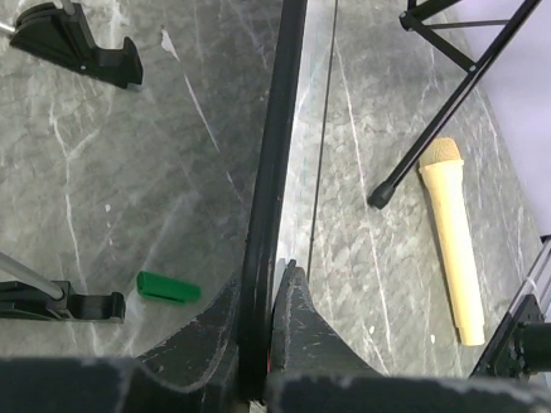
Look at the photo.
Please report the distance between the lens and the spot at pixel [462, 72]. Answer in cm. 74.5
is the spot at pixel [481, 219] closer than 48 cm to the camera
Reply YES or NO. NO
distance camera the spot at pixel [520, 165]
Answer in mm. 849
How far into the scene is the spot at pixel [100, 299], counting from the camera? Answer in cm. 25.7
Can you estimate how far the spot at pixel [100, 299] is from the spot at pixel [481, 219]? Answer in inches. 21.9
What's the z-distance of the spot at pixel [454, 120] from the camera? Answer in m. 0.684
